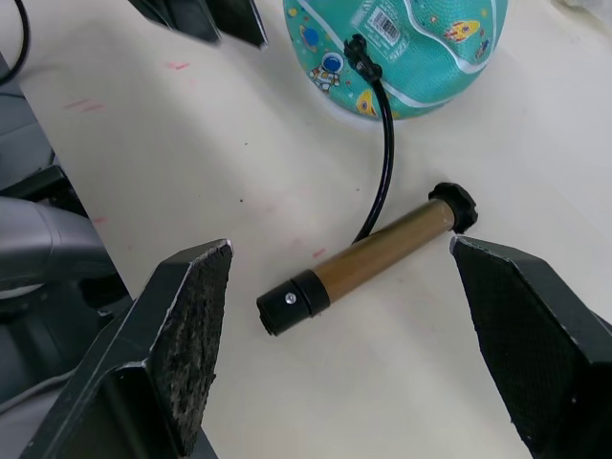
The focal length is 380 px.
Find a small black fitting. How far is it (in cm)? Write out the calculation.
Location: (451, 193)
Edge pixels: (440, 184), (471, 226)
Span in the image = √((471 − 440)² + (226 − 184)²) = 52 px
Actual span ≈ 4.2 cm
Distance from the camera = focal length × actual span / span in the image = 380 × 4.2 / 52 = 30.7 cm
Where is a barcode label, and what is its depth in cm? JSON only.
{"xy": [379, 21], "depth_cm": 28.9}
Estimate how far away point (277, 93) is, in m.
0.354
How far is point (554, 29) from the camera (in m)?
0.460
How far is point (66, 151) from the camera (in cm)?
30.3
